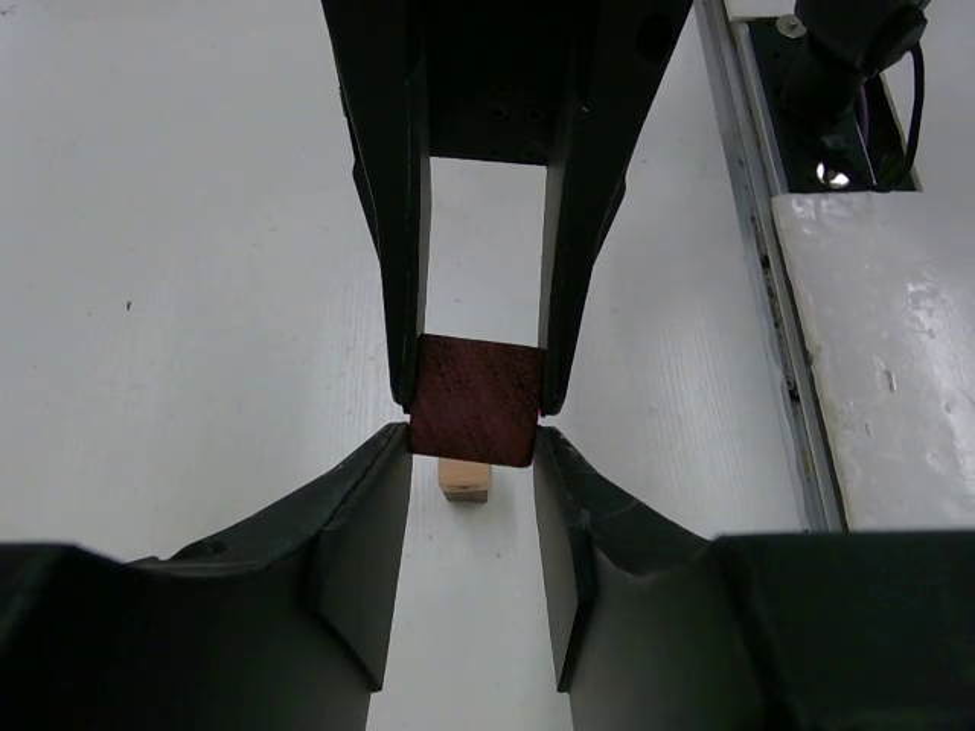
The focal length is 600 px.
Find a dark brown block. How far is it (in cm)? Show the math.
Pixel: (479, 389)
Edges: (416, 393), (538, 409)
Apparent size = √((538 − 416)² + (409 − 393)²) = 123 px
Physical size ≈ 2.9 cm
Distance from the camera = focal length × physical size / apparent size = 600 × 2.9 / 123 = 14.1 cm
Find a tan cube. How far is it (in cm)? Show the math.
Pixel: (465, 480)
Edges: (439, 478), (489, 483)
Apparent size = √((489 − 439)² + (483 − 478)²) = 50 px
Physical size ≈ 3.0 cm
Distance from the camera = focal length × physical size / apparent size = 600 × 3.0 / 50 = 36.0 cm
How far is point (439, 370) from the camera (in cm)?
14.0
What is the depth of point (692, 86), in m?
0.552
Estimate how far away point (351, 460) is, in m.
0.118
